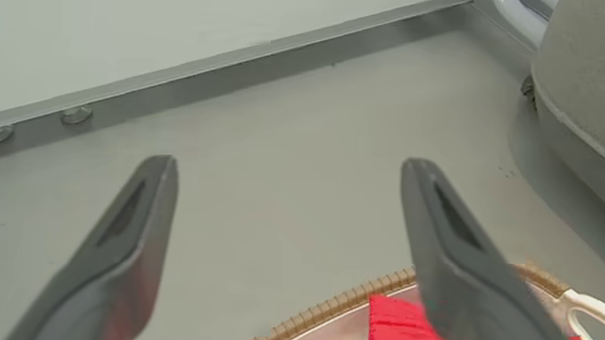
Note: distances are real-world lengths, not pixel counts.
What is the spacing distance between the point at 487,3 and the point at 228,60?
0.378 meters

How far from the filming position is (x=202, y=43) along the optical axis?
68.9 cm

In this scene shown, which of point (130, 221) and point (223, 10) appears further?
point (223, 10)

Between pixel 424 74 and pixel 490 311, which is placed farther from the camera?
pixel 424 74

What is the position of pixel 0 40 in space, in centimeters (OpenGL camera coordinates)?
(-32.2, 14.0, -57.8)

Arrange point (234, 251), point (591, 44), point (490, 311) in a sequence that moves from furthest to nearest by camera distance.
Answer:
point (234, 251), point (591, 44), point (490, 311)

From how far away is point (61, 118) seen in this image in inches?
28.94

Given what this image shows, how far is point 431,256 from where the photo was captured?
9.5cm

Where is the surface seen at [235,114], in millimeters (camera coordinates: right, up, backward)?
(-88, 76, -750)

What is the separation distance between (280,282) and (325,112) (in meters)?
0.269

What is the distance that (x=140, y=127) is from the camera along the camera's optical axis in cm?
73.3

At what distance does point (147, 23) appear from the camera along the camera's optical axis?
25.16 inches

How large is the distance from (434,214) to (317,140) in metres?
0.621

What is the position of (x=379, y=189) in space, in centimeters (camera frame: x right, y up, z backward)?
(9.1, -2.2, -66.3)

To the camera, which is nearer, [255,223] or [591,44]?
[591,44]

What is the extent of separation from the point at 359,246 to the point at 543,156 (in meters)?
0.268

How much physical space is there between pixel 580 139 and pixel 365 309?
0.301m

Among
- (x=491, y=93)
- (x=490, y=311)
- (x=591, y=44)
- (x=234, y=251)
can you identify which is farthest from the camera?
(x=491, y=93)

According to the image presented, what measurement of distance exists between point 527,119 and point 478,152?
0.309 feet

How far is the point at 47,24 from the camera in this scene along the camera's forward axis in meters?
0.589

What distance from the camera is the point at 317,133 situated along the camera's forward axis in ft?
2.380

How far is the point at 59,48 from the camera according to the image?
2.004 ft

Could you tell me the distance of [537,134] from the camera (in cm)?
72.2
